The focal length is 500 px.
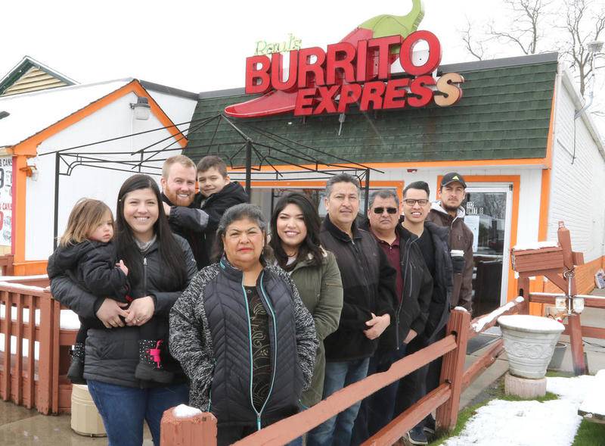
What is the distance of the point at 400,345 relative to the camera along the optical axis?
3.21 m

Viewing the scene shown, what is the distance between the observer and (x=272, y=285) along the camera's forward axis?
6.78ft

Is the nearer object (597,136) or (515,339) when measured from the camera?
(515,339)

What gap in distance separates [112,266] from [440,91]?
6.77m

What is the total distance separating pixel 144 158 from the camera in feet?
33.6

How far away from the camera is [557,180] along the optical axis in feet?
25.3

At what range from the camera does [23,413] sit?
3.83 metres

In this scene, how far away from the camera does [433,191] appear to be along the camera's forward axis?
26.5 feet

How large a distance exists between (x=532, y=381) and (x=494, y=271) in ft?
11.4

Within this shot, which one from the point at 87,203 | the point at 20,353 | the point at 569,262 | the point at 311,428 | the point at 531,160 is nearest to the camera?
the point at 311,428

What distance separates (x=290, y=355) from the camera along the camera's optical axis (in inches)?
78.4

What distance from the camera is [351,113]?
8898 mm

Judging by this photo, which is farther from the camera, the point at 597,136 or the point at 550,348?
the point at 597,136

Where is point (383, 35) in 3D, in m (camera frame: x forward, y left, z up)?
(8.90, -1.44, 3.33)

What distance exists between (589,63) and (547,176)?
16551 mm

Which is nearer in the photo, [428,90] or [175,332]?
[175,332]

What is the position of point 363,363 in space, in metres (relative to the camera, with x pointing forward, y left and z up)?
(2.91, -0.35, -0.81)

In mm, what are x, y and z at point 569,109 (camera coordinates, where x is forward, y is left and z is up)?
(8391, -4460, 1898)

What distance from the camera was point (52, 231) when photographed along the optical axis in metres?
9.10

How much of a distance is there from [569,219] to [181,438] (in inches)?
372

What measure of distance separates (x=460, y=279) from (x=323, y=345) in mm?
2194

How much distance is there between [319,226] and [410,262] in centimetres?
87

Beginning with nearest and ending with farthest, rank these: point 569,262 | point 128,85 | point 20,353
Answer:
1. point 20,353
2. point 569,262
3. point 128,85
